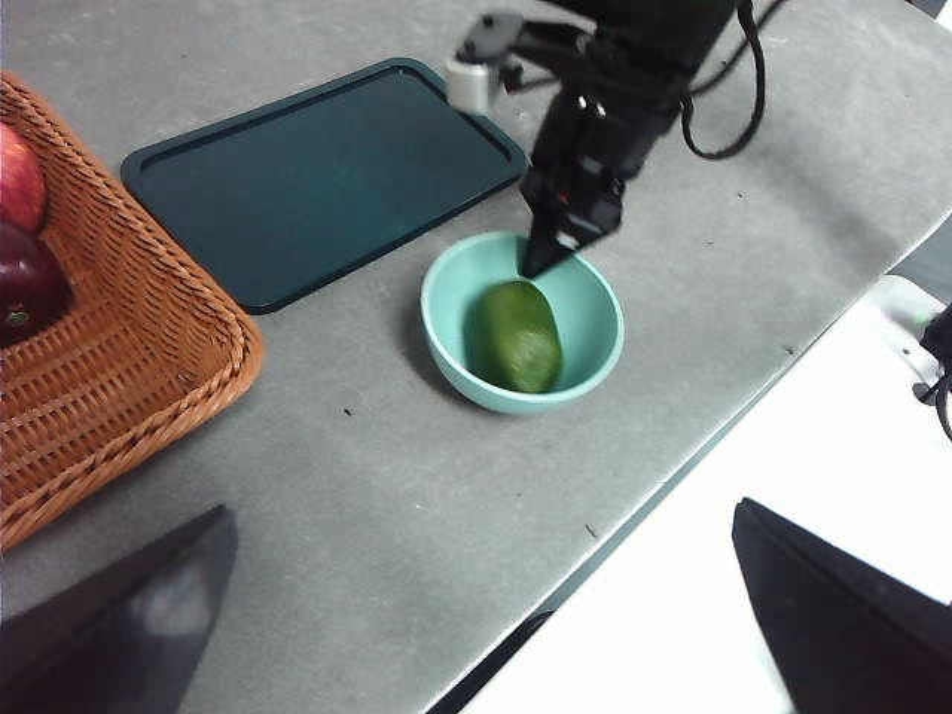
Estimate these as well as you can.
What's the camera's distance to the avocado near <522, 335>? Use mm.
398 millimetres.
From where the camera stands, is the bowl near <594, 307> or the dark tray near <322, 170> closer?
The bowl.
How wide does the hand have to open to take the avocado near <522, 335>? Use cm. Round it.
6 centimetres.
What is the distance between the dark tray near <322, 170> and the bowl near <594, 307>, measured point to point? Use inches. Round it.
9 inches.
